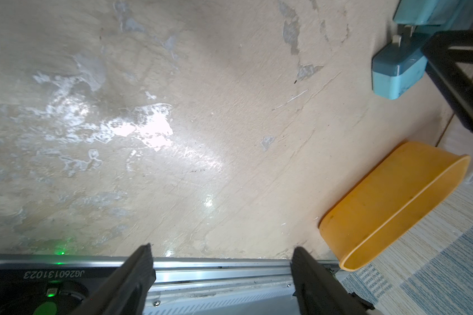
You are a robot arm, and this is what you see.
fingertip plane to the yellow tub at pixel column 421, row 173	171 mm
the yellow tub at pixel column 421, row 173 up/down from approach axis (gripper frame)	Down by 64 mm
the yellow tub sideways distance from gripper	Right by 289 mm
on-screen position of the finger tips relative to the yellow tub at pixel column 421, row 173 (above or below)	Below
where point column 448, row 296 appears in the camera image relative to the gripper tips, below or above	Below
